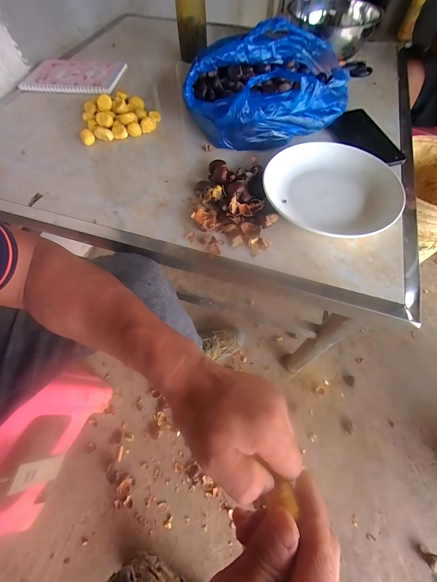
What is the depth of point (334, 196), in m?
0.359
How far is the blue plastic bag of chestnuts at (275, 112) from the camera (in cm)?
46.7
